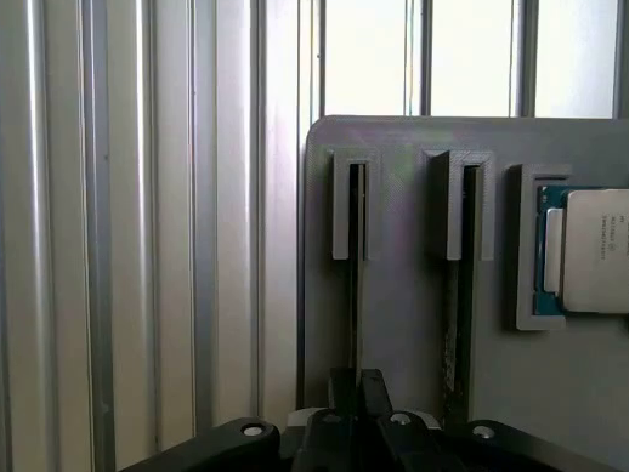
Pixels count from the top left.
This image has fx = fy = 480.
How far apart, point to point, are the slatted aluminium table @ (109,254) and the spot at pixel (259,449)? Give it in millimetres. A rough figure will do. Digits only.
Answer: 116
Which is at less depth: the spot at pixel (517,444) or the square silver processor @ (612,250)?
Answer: spot at pixel (517,444)
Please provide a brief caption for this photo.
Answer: Black gripper at a grey component holder
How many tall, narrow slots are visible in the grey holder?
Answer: There are two tall, narrow slots.
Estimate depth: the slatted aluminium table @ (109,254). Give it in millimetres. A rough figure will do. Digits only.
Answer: 182
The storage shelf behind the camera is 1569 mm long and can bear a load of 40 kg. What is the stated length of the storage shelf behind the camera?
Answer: 1569 mm
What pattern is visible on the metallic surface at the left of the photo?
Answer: The surface has straight, parallel ridges and grooves.
